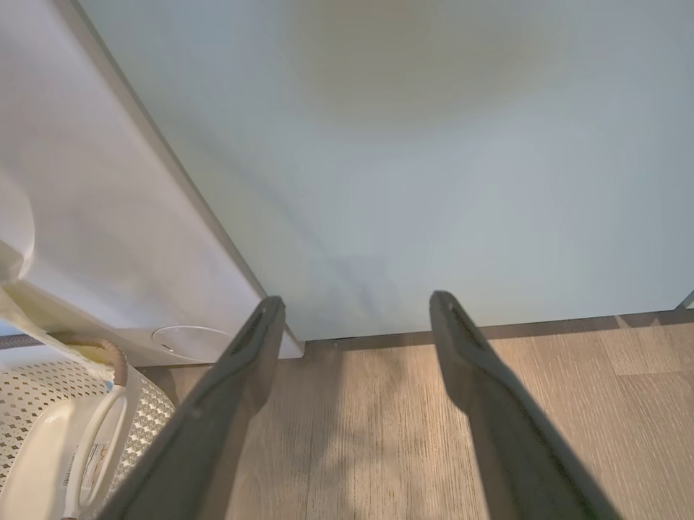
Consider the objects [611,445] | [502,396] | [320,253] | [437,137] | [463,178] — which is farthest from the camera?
[611,445]

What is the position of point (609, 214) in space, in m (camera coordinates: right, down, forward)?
(0.194, -0.033, 0.249)

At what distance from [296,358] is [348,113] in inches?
15.04

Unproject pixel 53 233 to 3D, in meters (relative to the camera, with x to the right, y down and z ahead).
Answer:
(-0.223, -0.020, 0.267)

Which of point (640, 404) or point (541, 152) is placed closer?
point (541, 152)

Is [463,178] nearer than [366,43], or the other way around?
[366,43]

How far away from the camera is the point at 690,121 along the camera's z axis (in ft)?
0.613

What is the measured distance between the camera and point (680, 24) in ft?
0.486

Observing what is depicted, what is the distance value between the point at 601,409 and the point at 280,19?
1.623 ft

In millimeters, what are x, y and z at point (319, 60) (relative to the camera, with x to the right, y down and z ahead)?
(-13, -95, 166)

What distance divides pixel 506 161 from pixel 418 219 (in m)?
0.070

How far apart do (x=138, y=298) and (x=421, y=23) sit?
33.6cm

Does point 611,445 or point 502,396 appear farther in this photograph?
point 611,445

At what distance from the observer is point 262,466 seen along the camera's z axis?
1.375ft

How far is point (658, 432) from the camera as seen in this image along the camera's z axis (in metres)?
0.367

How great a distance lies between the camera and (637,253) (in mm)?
285

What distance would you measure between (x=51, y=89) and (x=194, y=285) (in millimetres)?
186

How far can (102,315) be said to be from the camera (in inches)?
14.60

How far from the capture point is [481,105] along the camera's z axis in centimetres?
18.3

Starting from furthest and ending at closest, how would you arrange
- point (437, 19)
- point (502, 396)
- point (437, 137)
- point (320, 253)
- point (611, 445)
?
point (611, 445)
point (320, 253)
point (437, 137)
point (437, 19)
point (502, 396)

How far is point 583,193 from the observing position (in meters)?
0.232

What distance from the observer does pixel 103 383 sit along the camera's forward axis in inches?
18.95

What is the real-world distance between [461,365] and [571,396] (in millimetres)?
433
